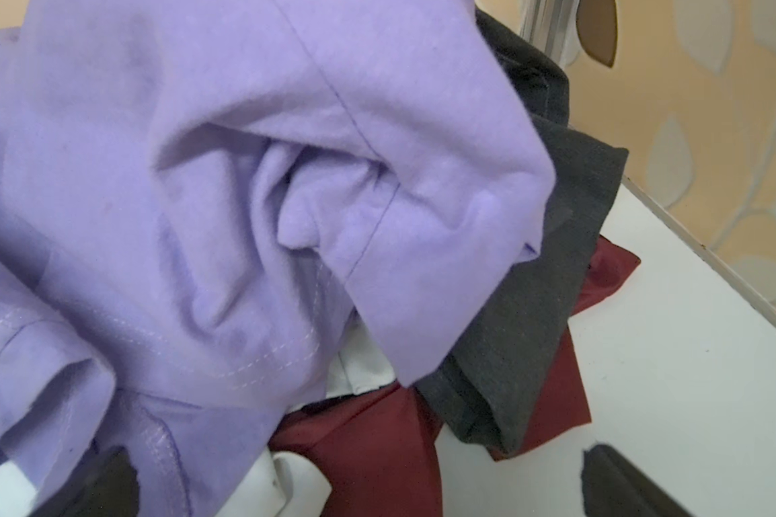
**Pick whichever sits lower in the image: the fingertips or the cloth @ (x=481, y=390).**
The fingertips are lower in the image.

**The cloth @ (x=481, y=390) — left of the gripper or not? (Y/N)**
N.

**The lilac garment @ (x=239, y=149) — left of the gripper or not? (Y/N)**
Y.

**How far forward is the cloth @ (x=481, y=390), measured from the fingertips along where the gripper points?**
Around 5.6 cm forward.

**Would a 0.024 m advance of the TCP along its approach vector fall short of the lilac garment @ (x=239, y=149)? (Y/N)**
Y.

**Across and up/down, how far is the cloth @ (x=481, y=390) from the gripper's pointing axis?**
The gripper should go 4.7 cm right and 3.8 cm down.

